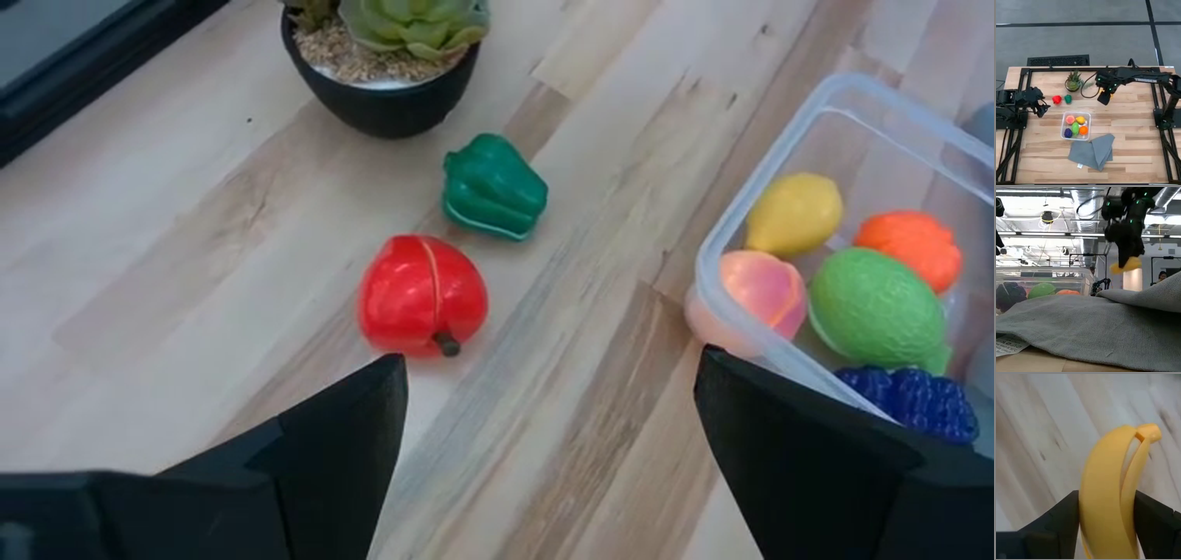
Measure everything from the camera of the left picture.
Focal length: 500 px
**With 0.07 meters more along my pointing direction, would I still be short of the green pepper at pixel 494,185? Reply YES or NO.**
YES

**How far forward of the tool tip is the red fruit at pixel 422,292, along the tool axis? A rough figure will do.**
roughly 0.10 meters

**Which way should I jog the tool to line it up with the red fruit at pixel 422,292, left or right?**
left

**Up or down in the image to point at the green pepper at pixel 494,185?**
up

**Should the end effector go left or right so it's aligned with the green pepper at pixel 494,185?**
left

